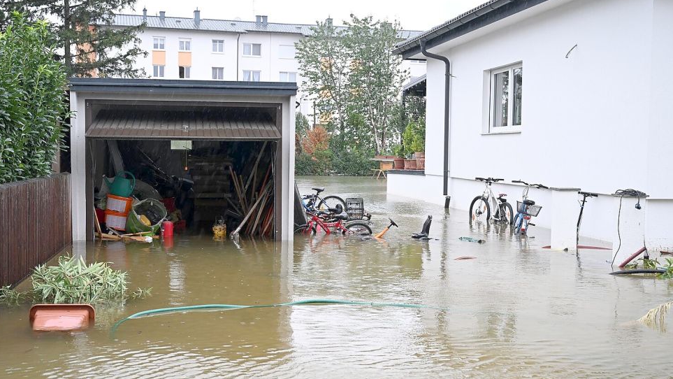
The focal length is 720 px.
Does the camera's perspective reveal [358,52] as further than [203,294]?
Yes

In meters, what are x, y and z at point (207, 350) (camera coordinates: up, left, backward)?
(-1.29, 1.03, -5.74)

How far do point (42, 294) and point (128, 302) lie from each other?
0.82 m

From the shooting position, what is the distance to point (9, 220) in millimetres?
7665

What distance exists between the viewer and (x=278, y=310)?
7.09 m

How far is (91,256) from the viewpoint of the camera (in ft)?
34.0

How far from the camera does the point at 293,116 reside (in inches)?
488

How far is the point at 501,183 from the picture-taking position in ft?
53.0

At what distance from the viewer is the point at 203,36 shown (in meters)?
58.0

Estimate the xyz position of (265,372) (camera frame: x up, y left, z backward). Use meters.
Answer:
(-1.33, 0.51, -5.21)

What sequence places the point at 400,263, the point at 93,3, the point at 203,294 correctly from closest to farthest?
the point at 203,294, the point at 400,263, the point at 93,3

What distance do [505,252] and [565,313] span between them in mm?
4233

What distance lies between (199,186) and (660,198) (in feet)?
31.0

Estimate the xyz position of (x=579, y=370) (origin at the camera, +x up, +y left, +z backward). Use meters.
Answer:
(-1.35, -1.80, -5.32)

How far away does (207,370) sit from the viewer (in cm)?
521

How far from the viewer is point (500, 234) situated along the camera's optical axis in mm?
13608

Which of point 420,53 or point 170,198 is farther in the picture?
point 420,53

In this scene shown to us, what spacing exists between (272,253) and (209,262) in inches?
49.6

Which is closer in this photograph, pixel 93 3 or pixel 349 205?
pixel 349 205

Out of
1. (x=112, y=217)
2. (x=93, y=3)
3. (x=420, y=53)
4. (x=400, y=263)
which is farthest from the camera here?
(x=93, y=3)

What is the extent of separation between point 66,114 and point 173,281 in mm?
3613

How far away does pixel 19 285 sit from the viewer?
8017mm

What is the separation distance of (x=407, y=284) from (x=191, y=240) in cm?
508
